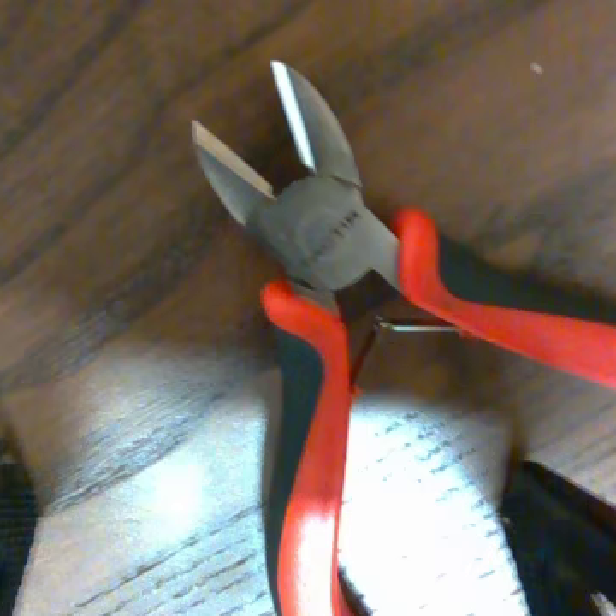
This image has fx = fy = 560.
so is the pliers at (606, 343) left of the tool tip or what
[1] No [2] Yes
[1] No
